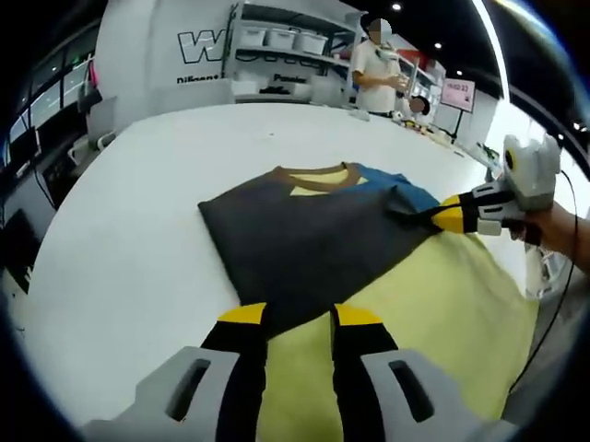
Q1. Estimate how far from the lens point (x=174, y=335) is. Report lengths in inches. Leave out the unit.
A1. 3.7

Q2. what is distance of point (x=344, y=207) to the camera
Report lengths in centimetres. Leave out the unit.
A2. 21.7

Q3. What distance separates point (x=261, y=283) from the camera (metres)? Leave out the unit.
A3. 0.132

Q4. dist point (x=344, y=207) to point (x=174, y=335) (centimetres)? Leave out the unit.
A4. 20.3

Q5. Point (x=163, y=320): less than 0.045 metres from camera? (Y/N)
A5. N

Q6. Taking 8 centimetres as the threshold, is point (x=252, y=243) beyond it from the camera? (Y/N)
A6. Y

